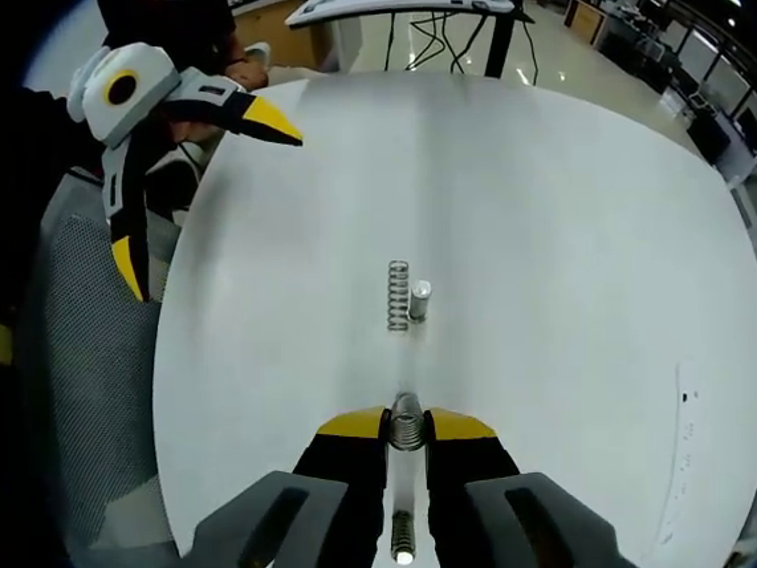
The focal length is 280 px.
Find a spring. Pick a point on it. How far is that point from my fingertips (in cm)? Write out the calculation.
Where the fingertips would meet: at (410, 417), depth: about 12.5 cm
Spring: at (398, 268), depth: about 22.8 cm
Forward = object depth - fingertip depth = 22.8 - 12.5 = 10.3 cm
Right of the fingertips: about -0.7 cm
Down from the fingertips: about -7.8 cm
Distance = sqrt(forward^2 + right^2 + down^2) = sqrt(10.3^2 + (-0.7)^2 + (-7.8)^2) = 12.9 cm
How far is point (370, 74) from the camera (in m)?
0.336
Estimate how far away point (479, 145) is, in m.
0.281
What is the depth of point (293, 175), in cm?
26.6
